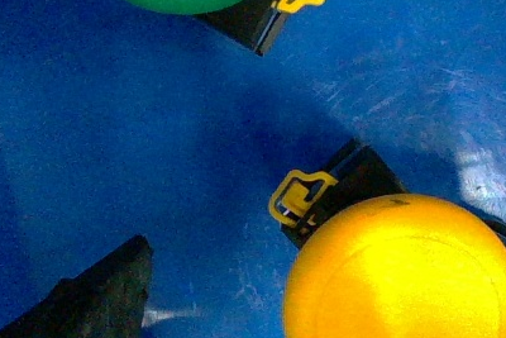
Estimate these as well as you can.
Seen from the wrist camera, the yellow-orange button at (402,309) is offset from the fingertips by 0.006 m right.
